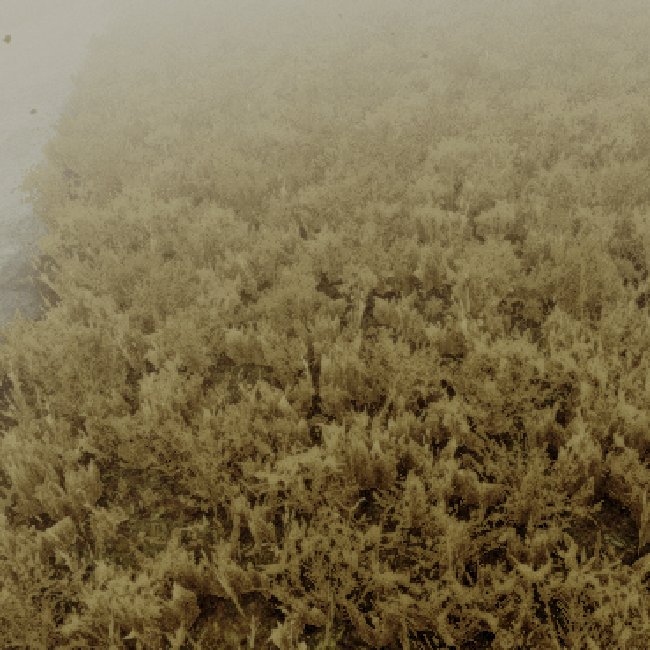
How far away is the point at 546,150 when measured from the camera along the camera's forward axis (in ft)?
21.7

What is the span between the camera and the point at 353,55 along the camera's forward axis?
11.5 metres

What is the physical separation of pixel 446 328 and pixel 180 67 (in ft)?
36.8

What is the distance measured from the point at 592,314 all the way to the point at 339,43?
9.84 metres

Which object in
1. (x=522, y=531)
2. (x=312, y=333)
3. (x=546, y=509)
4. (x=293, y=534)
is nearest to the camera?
(x=293, y=534)

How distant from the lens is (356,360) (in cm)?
392

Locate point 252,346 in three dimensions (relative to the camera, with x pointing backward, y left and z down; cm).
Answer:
(-455, 60, 15)

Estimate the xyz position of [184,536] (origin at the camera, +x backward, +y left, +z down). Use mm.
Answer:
(-3491, 856, 1237)

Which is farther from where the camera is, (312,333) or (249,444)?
(312,333)

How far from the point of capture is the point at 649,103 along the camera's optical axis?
710 cm

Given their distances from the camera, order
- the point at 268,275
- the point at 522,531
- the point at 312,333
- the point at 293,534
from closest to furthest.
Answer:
the point at 293,534, the point at 522,531, the point at 312,333, the point at 268,275

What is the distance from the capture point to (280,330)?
462 cm

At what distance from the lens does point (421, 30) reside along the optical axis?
13103mm

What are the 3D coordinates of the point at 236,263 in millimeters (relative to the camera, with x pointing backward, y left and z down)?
(-5369, 866, -617)

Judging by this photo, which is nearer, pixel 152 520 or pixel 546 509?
pixel 546 509

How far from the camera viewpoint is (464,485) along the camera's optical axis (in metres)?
3.46

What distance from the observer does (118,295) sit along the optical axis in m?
5.45

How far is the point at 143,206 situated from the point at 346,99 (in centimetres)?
504

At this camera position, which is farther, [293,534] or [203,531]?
[203,531]

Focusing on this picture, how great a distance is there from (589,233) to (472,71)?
5431 millimetres

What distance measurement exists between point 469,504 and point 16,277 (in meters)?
5.43

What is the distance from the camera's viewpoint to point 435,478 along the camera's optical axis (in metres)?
3.21

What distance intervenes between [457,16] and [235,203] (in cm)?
915
